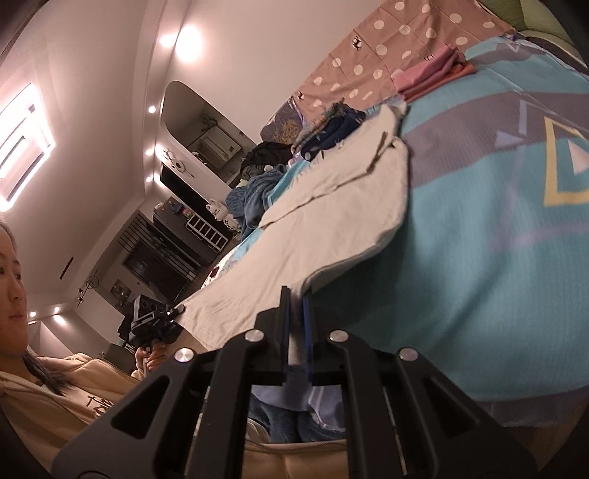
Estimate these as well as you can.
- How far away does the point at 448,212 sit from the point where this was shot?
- 155 millimeters
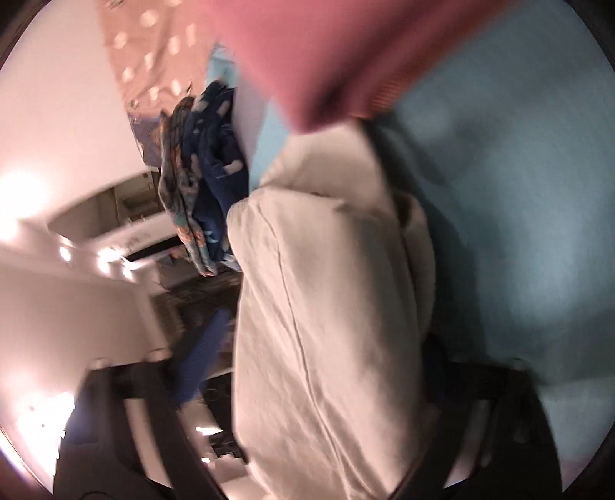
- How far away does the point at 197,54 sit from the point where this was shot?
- 418 millimeters
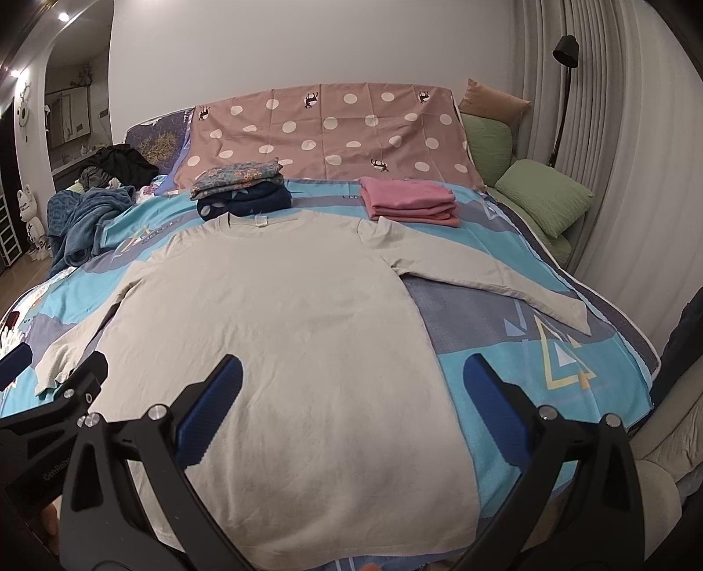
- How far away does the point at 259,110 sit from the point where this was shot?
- 1141 millimeters
